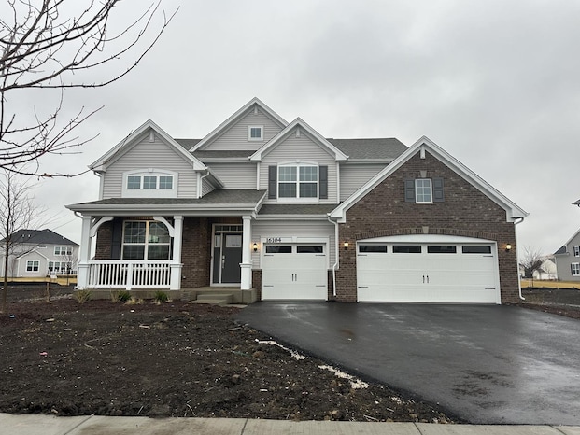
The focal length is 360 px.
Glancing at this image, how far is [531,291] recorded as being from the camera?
20.6m

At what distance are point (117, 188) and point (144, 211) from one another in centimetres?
267

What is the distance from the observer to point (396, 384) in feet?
14.9

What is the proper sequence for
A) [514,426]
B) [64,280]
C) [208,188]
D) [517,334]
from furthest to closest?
1. [64,280]
2. [208,188]
3. [517,334]
4. [514,426]

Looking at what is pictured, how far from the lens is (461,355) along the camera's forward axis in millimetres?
6069

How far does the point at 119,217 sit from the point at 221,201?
4.09m

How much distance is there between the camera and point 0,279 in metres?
30.5

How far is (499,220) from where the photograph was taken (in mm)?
13581

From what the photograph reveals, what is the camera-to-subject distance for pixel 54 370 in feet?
15.7

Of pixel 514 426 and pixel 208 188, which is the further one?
pixel 208 188

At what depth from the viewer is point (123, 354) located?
555 centimetres

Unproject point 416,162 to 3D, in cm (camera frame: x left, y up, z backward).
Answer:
(-494, 214, -1395)

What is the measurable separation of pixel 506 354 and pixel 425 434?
12.8 ft

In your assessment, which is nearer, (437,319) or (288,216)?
(437,319)

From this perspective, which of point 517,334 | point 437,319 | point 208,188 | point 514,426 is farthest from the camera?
point 208,188

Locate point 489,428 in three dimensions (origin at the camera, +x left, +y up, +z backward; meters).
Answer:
(-1.88, -1.99, -3.36)

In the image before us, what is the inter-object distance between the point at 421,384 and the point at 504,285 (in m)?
10.8

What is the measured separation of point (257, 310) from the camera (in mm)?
10968

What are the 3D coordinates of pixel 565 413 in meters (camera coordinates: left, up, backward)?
(-2.87, -2.05, -3.73)

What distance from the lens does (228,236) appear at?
1507 cm

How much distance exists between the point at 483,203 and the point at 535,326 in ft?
19.5

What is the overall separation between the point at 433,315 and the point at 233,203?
771 cm

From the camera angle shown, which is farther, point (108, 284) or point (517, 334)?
point (108, 284)
